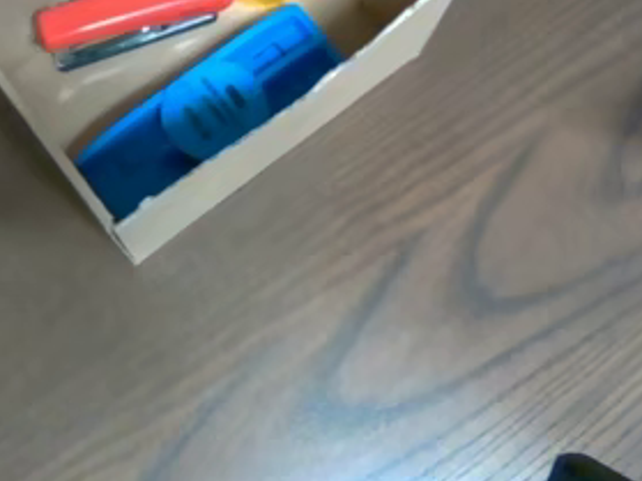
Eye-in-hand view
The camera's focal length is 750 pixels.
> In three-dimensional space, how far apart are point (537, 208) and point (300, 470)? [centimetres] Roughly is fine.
Just about 18 centimetres.
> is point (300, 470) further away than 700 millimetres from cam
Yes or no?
No.
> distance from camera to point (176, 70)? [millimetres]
Point (176, 70) sits about 397 millimetres away.
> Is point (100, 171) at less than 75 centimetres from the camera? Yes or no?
Yes.
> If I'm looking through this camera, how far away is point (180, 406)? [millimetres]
It's about 367 millimetres away.
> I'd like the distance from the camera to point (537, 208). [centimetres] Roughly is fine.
41 centimetres, roughly.
